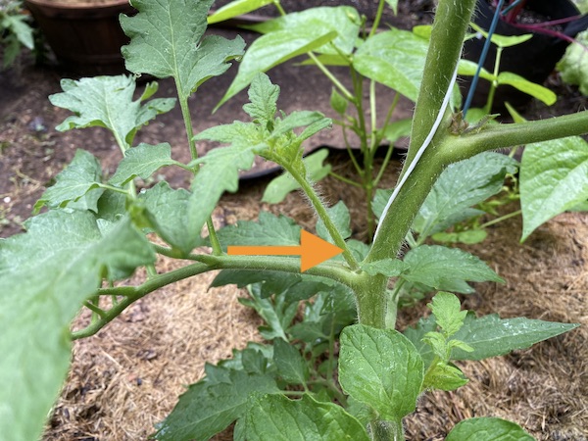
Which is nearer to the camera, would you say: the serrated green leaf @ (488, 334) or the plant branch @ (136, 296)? It's the plant branch.
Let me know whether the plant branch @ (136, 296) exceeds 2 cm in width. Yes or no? no
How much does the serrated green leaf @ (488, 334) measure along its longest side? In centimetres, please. Around 10.3 cm, longest side.
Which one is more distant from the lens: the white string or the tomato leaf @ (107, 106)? The tomato leaf is the more distant one.
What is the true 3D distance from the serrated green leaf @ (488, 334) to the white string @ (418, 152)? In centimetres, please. I'd say 13.6 cm.
